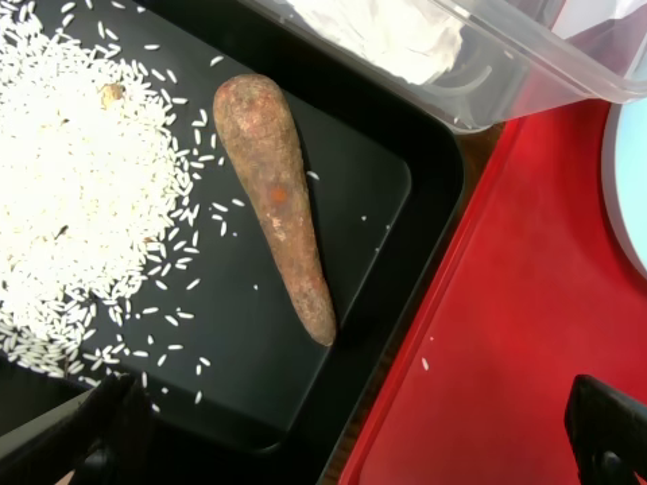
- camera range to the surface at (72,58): 19.5 cm
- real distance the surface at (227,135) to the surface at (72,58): 7.7 cm
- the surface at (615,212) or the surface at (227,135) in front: the surface at (227,135)
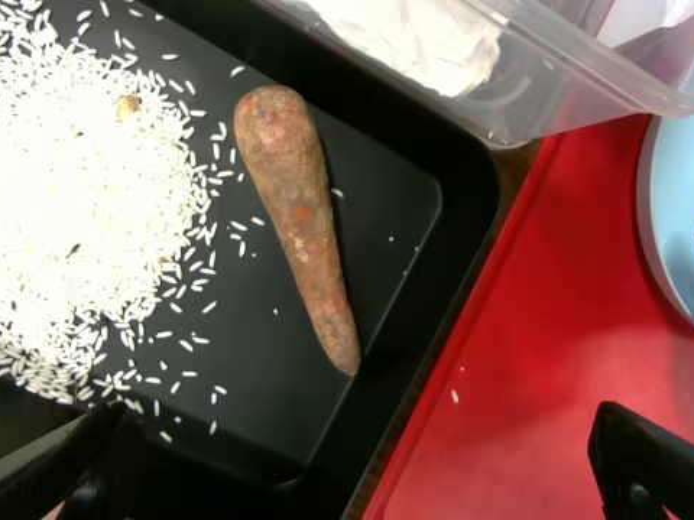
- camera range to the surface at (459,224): 20.3 cm
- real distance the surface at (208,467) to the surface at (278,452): 3.1 cm
